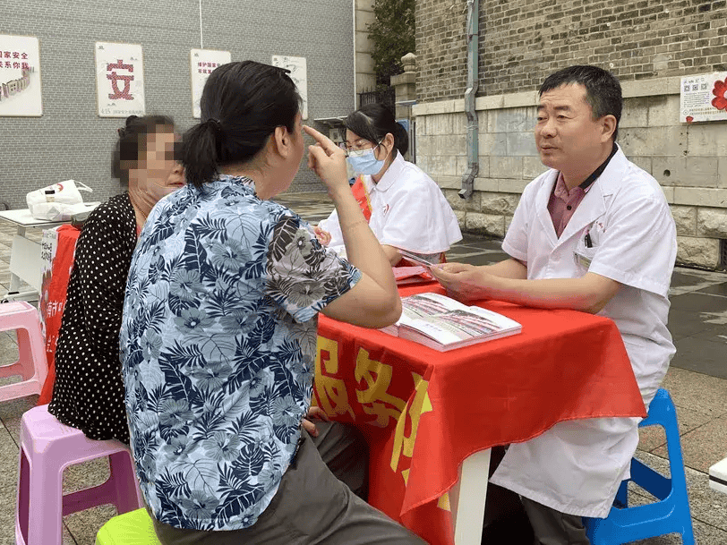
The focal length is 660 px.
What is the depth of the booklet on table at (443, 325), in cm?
180.1
